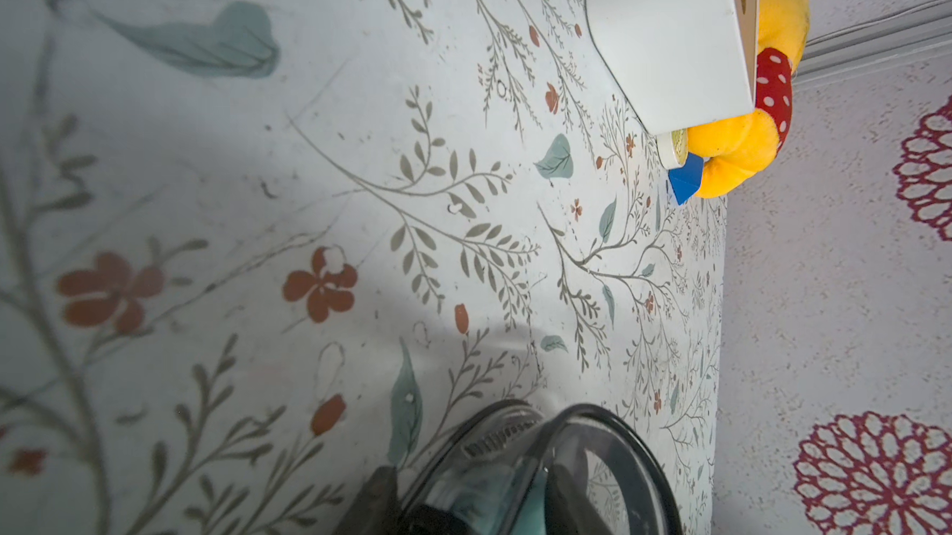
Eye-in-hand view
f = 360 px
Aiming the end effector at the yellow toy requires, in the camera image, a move up.
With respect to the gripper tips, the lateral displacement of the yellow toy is 21.9 centimeters right.
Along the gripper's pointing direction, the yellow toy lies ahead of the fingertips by 25.3 centimeters.
